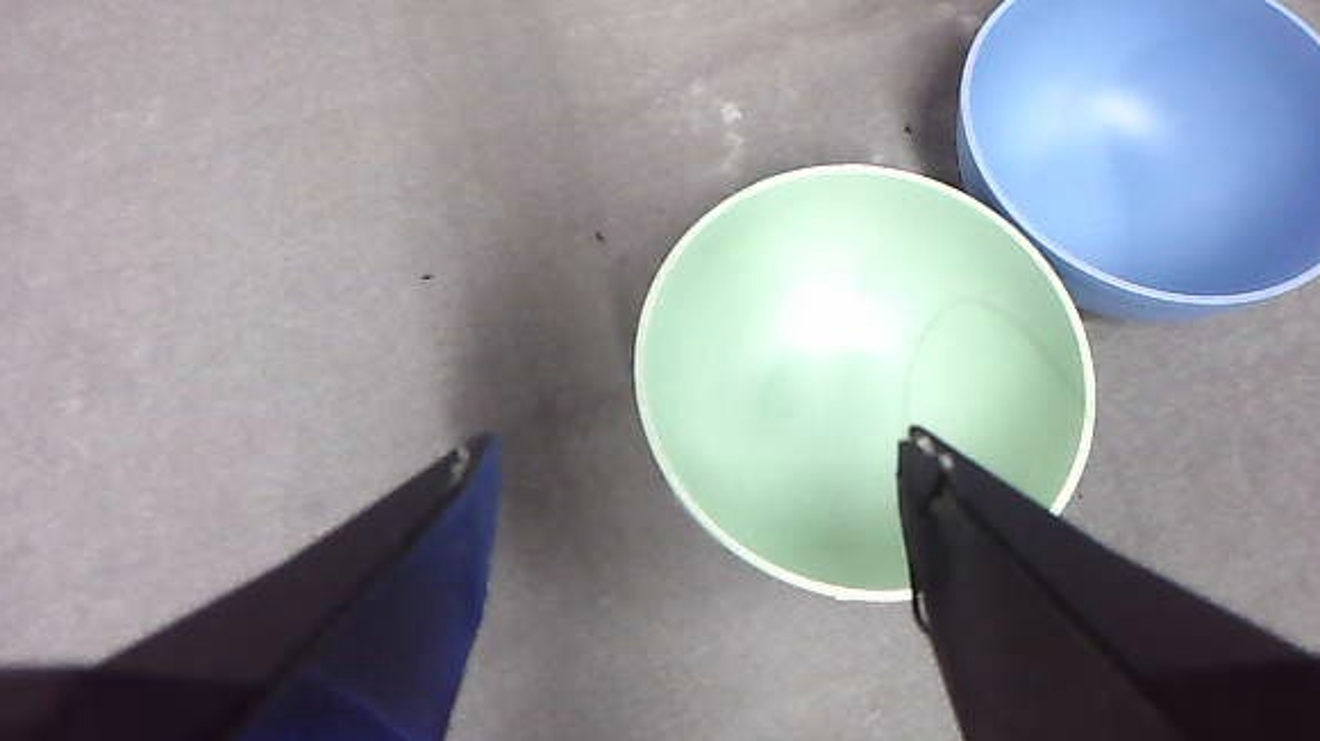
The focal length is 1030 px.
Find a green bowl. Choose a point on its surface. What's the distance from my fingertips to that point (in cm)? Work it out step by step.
Where the fingertips would meet: pixel (700, 464), depth ≈ 13.3 cm
Green bowl: pixel (844, 305), depth ≈ 40.8 cm
Forward = object depth - fingertip depth = 40.8 - 13.3 = 27.5 cm
Right of the fingertips ≈ 5.7 cm
Down from the fingertips ≈ -0.7 cm
Distance = √(forward² + right² + down²) = √(27.5² + 5.7² + (-0.7)²) = 28.1 cm
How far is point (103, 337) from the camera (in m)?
0.42
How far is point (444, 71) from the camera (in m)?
0.48
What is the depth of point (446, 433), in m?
0.41
